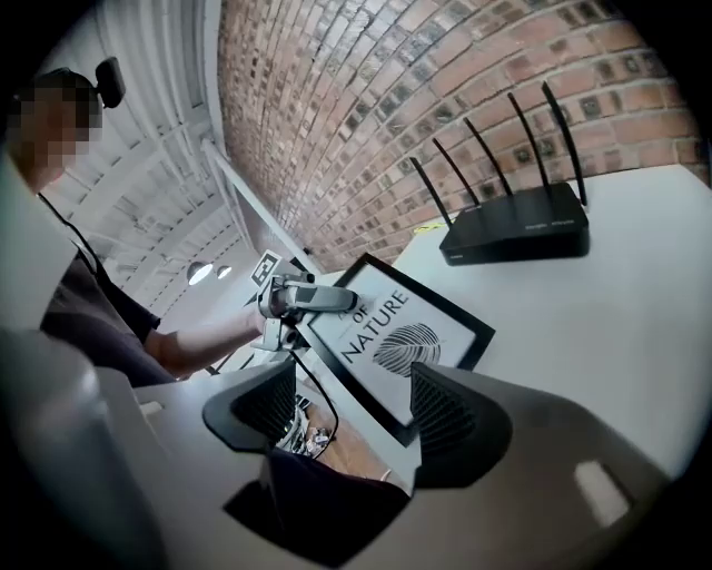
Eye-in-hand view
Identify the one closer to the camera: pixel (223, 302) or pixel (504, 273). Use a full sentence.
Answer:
For pixel (223, 302) versus pixel (504, 273), closer to the camera is pixel (504, 273).
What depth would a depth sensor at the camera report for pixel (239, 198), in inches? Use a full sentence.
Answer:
From the look of it, pixel (239, 198) is 86.5 inches from the camera.
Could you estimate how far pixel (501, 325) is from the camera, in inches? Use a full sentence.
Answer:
The depth of pixel (501, 325) is 6.2 inches.
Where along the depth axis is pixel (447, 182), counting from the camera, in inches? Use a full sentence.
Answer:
Pixel (447, 182) appears at a camera distance of 17.0 inches.
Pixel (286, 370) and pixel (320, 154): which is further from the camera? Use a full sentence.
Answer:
Of pixel (286, 370) and pixel (320, 154), the camera is farther from pixel (320, 154).
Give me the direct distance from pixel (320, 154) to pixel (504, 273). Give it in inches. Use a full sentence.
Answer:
In the real scene, pixel (320, 154) and pixel (504, 273) are separated by 32.6 inches, point to point.
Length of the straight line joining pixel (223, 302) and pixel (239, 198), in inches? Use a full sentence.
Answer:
A straight line from pixel (223, 302) to pixel (239, 198) would be 109.4 inches long.
